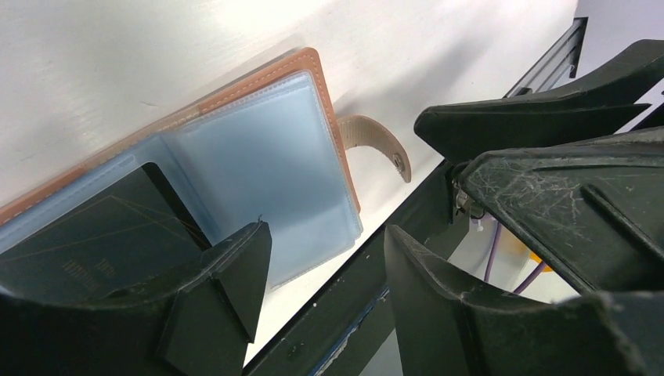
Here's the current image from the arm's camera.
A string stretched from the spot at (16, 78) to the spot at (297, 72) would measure 3.7 in.
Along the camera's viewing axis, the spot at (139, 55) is 4.5 in out.
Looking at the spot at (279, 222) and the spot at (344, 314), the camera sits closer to the spot at (279, 222).
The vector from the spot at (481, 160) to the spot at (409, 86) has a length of 5.8 in.
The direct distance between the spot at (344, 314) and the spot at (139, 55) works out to 8.8 in.
